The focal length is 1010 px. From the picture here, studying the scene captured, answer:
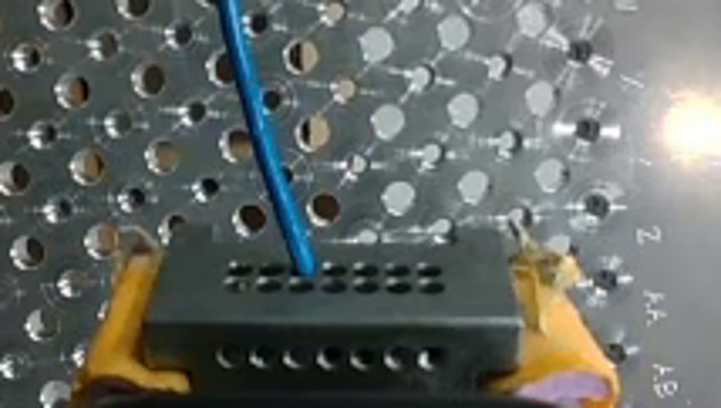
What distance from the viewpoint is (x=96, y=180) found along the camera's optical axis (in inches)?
10.47

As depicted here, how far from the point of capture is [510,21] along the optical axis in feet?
0.857

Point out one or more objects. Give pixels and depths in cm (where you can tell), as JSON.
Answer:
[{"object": "black connector", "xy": [318, 308], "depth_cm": 11.5}, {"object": "blue cable", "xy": [240, 48]}]

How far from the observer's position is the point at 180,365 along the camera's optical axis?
116 millimetres

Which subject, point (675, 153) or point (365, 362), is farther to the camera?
point (675, 153)

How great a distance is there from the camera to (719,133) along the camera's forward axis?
0.870ft

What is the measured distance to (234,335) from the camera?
0.114 meters

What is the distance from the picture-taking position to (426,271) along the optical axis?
4.79 inches

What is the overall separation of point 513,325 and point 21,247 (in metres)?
0.189

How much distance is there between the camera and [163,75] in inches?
10.41

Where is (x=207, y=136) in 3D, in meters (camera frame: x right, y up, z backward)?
(-0.040, 0.018, -0.264)

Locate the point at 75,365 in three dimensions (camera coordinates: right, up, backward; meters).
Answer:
(-0.078, -0.044, -0.272)

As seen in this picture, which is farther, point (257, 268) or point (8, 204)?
point (8, 204)

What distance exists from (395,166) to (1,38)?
108mm

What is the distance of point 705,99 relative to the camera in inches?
10.40

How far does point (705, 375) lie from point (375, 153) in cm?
10.7

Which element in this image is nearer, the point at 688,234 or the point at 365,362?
the point at 365,362

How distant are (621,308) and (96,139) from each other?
0.146m
